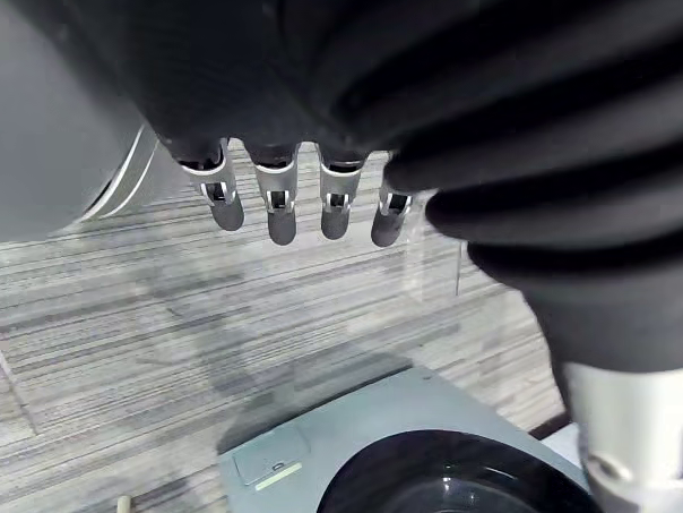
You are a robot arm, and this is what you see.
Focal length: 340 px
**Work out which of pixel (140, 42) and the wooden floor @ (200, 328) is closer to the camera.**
pixel (140, 42)

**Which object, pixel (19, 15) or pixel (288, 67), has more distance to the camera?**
pixel (19, 15)

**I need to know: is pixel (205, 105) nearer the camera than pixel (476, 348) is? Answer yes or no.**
yes

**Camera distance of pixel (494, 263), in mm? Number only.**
73

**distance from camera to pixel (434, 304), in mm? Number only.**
872

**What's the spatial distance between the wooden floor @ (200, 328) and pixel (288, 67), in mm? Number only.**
630

